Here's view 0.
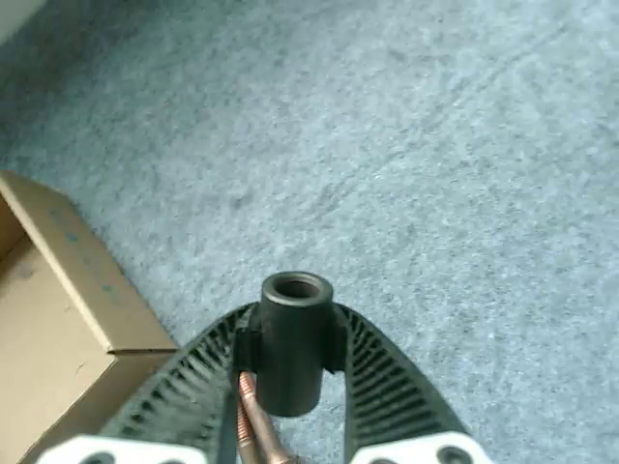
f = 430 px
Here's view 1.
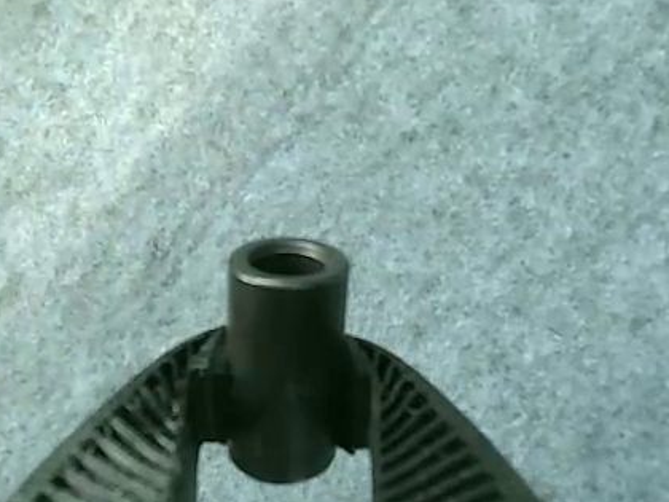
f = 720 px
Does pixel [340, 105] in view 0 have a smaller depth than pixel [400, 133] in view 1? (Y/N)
N

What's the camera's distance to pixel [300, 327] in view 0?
0.11 meters

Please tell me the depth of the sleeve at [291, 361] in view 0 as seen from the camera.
0.11 meters

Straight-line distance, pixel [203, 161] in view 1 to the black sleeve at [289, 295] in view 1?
0.10 meters

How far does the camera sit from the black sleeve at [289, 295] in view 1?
0.11 meters

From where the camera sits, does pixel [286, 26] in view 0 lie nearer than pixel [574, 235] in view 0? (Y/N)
N

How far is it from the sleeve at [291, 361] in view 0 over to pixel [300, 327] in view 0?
0.01 meters

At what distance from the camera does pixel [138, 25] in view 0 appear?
0.32 meters

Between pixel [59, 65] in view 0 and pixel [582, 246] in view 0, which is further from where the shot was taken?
pixel [59, 65] in view 0

